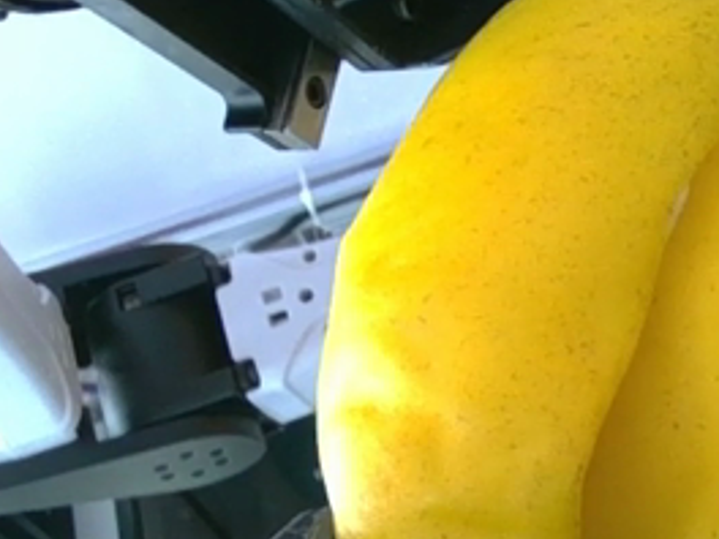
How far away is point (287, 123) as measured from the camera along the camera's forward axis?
22.2 centimetres

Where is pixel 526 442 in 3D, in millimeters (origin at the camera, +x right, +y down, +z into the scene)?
(17, 17, 116)

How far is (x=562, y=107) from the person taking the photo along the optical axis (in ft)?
0.39

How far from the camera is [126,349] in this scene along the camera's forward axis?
19.70 inches

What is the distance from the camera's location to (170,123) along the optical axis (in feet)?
2.71

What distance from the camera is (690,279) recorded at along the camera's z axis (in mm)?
115

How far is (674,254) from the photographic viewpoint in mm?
116

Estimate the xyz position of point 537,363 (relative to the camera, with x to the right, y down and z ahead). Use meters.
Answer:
(0.018, 0.009, 0.115)

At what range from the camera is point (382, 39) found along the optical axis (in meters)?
0.22

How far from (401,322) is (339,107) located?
0.75 meters

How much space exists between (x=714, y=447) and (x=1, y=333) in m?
0.34

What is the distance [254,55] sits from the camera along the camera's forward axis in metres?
0.22

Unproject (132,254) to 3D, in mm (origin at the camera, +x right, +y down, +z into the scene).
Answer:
(-94, -5, 521)

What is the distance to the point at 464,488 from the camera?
0.387ft
